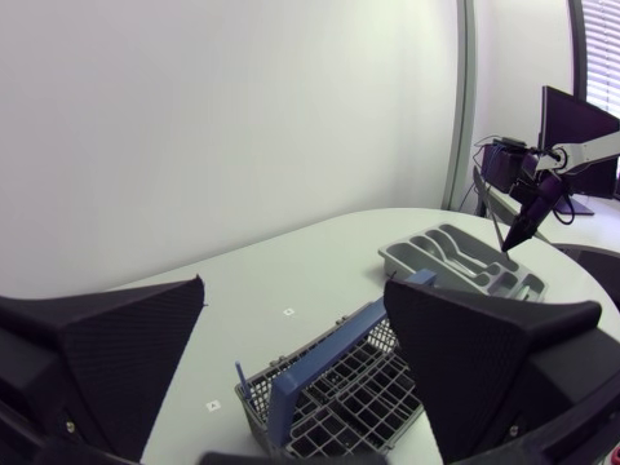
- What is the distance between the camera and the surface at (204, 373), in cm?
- 39 cm
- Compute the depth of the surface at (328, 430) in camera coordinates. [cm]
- 22 cm
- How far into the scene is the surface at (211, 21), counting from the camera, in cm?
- 48 cm
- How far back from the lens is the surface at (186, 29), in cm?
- 45 cm
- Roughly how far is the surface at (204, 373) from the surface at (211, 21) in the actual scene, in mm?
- 673 mm
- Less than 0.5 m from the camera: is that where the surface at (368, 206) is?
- No
